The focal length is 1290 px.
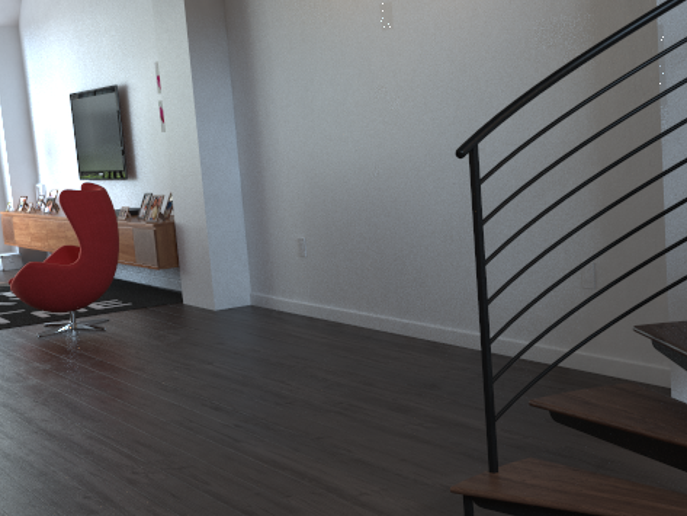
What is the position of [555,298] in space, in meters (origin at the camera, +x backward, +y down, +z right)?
(-6.37, 0.20, 1.03)

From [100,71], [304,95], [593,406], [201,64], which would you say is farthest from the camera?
[100,71]

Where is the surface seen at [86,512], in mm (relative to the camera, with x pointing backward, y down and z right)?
(-4507, 906, -917)

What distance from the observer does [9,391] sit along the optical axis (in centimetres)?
687

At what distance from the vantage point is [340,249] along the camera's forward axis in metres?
8.19

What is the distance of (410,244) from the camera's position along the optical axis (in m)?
7.46

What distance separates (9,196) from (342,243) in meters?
6.73

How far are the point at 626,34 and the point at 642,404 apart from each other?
1139 millimetres

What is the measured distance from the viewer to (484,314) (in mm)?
3912

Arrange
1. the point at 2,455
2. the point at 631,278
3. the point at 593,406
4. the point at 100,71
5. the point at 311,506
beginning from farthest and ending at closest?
the point at 100,71 → the point at 631,278 → the point at 2,455 → the point at 311,506 → the point at 593,406

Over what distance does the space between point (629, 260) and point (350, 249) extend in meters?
2.52

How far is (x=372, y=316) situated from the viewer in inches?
312

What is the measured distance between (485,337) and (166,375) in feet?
11.1

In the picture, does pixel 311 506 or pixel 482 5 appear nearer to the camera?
pixel 311 506

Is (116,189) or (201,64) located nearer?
(201,64)

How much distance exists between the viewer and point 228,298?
30.7 ft

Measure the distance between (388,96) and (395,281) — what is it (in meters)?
1.07

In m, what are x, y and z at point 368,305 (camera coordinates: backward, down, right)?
(-7.97, 0.30, 0.15)

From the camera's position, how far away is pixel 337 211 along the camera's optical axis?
8159mm

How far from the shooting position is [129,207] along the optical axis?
451 inches

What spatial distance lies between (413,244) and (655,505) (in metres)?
3.99

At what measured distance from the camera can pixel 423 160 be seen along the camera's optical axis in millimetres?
7237

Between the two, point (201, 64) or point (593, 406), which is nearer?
point (593, 406)
